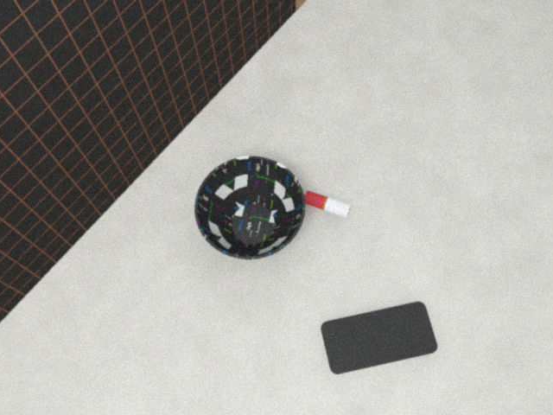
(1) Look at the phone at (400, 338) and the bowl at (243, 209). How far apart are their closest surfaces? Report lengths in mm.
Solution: 122 millimetres
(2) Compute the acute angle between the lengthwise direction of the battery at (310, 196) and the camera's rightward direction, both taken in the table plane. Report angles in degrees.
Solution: 21 deg
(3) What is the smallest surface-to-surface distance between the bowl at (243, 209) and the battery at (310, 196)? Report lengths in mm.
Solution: 33 millimetres
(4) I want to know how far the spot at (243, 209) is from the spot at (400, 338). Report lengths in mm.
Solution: 297 millimetres
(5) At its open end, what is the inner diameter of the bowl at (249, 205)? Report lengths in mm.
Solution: 148 millimetres
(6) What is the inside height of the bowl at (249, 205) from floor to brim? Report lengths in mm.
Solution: 72 millimetres
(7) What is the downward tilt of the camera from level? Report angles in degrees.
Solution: 68 deg
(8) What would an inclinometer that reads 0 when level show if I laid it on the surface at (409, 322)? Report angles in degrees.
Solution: 0 deg
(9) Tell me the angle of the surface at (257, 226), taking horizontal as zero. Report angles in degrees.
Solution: 0 deg
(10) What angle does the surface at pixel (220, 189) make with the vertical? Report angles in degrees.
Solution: 30 deg
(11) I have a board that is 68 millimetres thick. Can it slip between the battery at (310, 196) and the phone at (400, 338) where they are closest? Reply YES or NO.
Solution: YES
